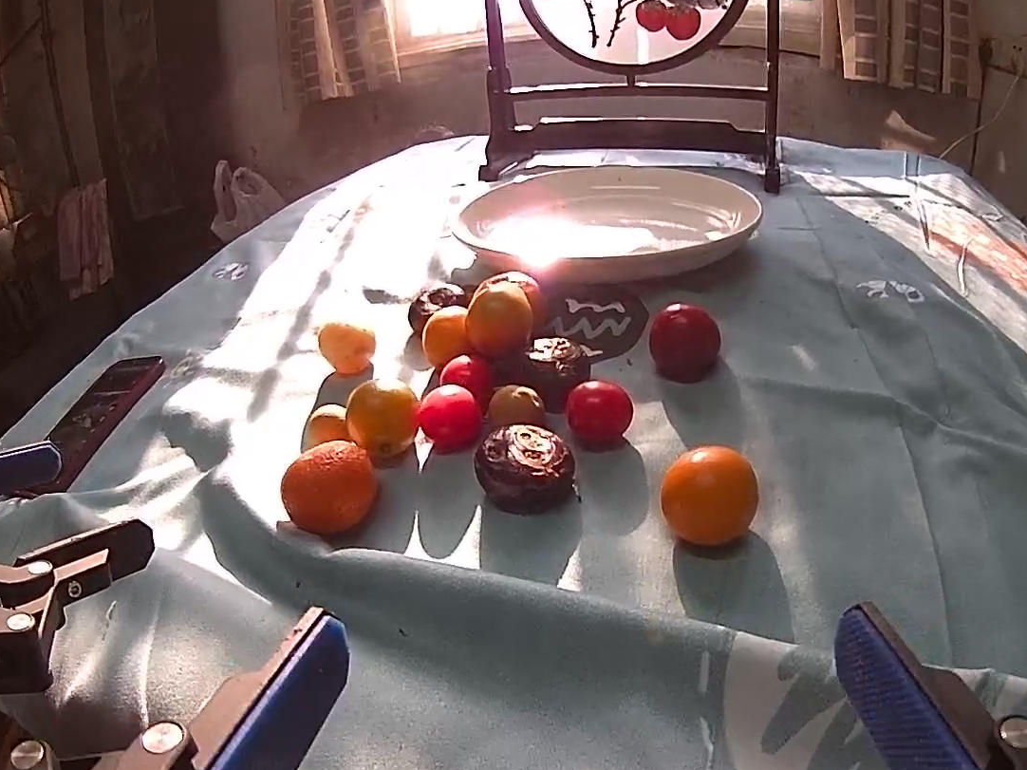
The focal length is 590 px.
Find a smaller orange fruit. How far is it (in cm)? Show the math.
Position in the image: (710, 496)
Edge pixels: (709, 446), (709, 546)
Size in pixels = 546 - 446 = 100 px
Physical size ≈ 3.8 cm
Distance = focal length * physical size / size in pixels = 590 * 3.8 / 100 = 22.4 cm
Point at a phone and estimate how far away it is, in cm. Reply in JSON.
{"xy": [120, 388], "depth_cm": 35.1}
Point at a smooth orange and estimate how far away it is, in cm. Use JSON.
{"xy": [383, 410], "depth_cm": 26.5}
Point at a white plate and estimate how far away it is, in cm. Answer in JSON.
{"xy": [584, 226], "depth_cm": 48.9}
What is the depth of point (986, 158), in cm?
98.4
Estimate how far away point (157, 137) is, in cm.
121.4
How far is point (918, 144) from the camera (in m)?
1.036
